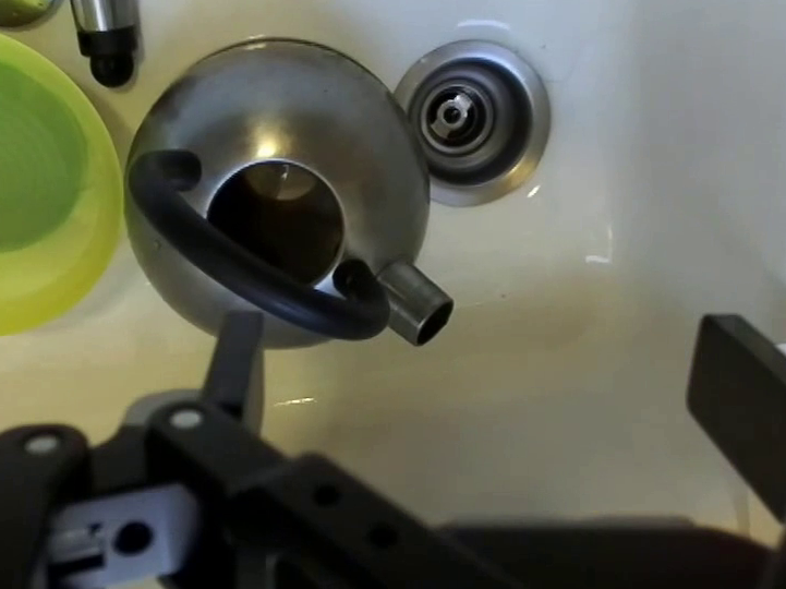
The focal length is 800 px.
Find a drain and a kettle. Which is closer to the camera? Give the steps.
Drain: pixel (471, 92), depth ≈ 53.9 cm
Kettle: pixel (277, 206), depth ≈ 43.5 cm
Compare the depths: 43.5 < 53.9
Closer: kettle
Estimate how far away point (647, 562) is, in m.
0.090
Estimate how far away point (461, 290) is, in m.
0.577
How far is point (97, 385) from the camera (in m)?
0.587
